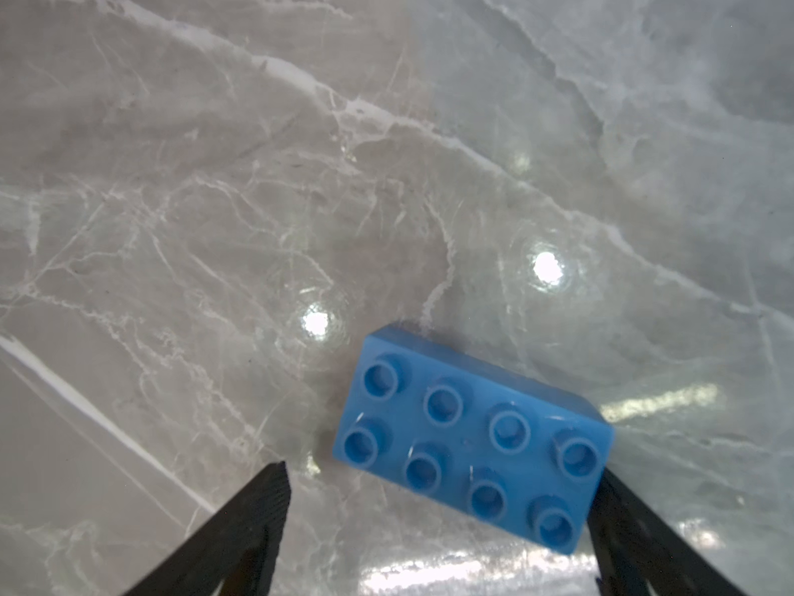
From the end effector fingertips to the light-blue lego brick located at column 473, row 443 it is 22 mm.
